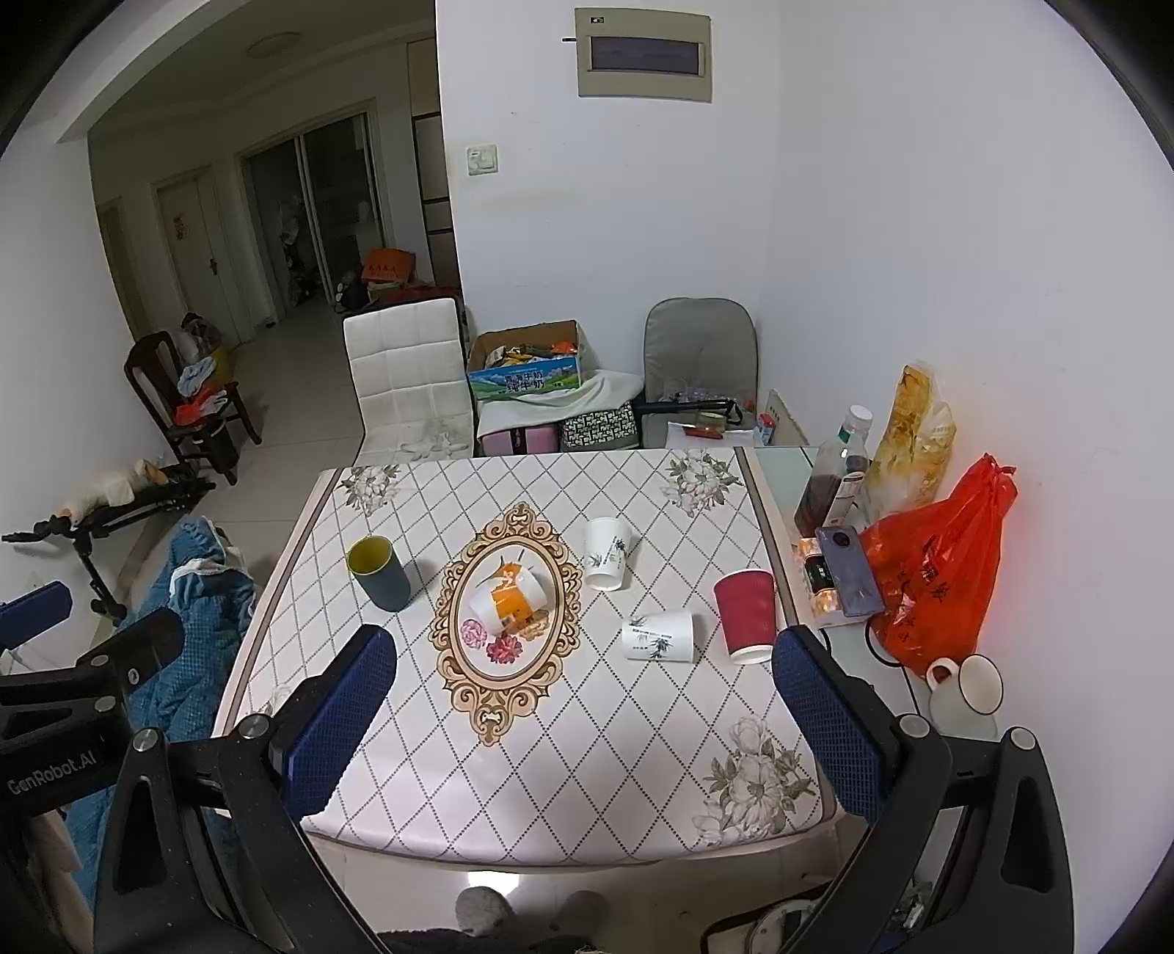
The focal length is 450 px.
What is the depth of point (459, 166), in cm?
101.9
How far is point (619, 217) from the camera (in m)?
1.162
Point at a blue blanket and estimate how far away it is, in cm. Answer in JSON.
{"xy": [221, 627], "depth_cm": 84.0}
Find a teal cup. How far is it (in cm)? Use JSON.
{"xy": [373, 561], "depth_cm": 59.3}
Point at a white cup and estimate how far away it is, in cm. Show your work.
Location: (609, 538)
Opposite edges: (604, 590), (610, 518)
Span in the image = √((610 − 604)² + (590 − 518)²) = 72 px
Physical span ≈ 10.2 cm
Distance from the camera = focal length × physical span / span in the image = 450 × 10.2 / 72 = 63.8 cm
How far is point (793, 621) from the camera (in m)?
0.584
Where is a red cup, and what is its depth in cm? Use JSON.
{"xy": [743, 594], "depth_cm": 54.6}
